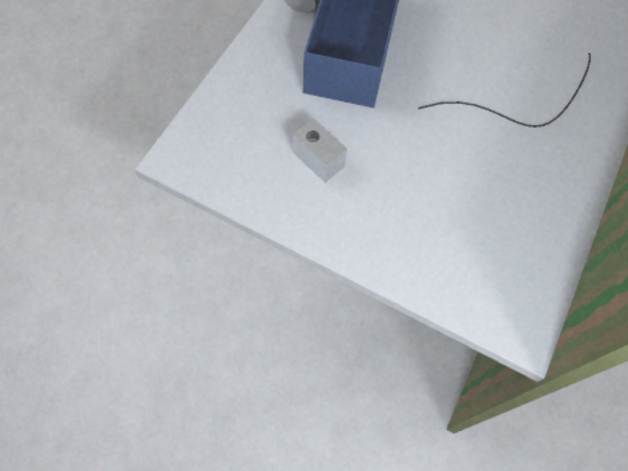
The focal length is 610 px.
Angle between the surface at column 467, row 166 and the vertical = 90°
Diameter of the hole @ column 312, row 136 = 2 centimetres
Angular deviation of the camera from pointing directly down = 23°
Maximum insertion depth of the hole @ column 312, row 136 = 2 centimetres
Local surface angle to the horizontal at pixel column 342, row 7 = 0°
